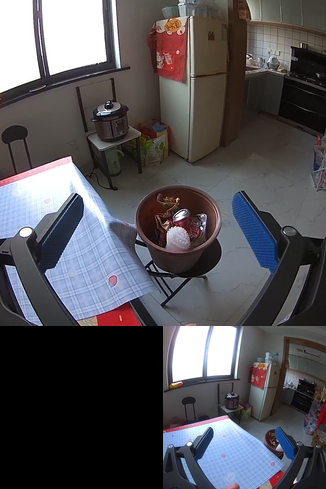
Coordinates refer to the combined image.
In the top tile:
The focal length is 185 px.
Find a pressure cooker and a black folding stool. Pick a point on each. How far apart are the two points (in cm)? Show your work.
Pressure cooker: at (111, 121), depth ≈ 133.7 cm
Black folding stool: at (210, 260), depth ≈ 59.1 cm
Offset across the image ≈ 82.0 cm
Depth offset = 133.7 - 59.1 = 74.6 cm
Total distance = sqrt(offset across the image^2 + depth offset^2) = sqrt(82.0^2 + 74.6^2) = 110.9 cm
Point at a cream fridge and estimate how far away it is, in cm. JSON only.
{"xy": [194, 85], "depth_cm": 142.1}
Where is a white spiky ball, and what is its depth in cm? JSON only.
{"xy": [177, 238], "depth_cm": 42.8}
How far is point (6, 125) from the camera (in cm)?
111.6
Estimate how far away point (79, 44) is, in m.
1.421
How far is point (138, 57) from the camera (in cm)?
167.2
